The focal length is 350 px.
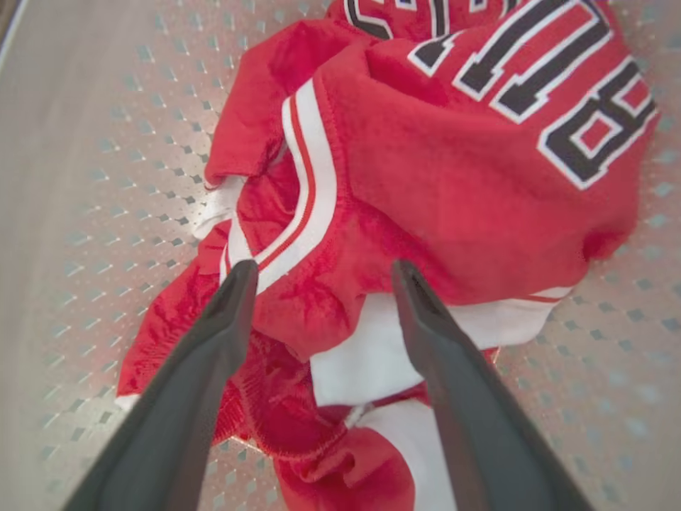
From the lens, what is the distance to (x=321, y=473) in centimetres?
14.8

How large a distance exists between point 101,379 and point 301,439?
0.103 m

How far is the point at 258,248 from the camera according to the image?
0.528ft

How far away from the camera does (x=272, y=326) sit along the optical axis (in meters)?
0.143

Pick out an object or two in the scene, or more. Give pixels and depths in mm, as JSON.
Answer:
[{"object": "clothing", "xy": [464, 191], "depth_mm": 123}]

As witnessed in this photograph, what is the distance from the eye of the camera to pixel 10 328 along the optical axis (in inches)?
4.75

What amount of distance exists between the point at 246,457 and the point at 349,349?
108 millimetres

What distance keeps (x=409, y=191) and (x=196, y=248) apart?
0.151 metres

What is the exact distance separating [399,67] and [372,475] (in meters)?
0.164

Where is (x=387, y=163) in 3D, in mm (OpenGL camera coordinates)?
(18, 34, -127)

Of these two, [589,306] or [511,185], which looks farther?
[589,306]

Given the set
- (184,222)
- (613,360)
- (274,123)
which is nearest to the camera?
(613,360)

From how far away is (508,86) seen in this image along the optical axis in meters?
0.113

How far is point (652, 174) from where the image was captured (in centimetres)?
13.1

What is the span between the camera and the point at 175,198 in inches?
7.37

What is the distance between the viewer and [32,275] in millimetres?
124

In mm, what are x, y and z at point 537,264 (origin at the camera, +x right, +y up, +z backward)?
(72, -3, -126)

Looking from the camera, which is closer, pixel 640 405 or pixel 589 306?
pixel 640 405
